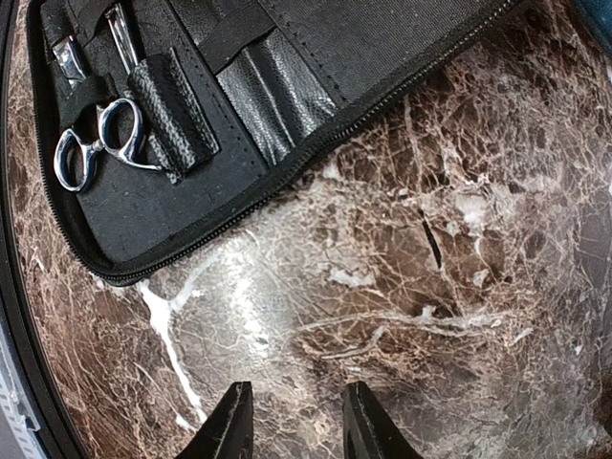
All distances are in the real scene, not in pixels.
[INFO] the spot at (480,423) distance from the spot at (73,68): 9.8 inches
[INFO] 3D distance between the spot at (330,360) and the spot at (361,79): 3.8 inches
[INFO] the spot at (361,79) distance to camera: 3.6 inches
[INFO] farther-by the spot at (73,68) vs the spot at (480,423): 0.9 inches
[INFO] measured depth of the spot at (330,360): 4.6 inches
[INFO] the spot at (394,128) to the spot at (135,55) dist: 4.6 inches
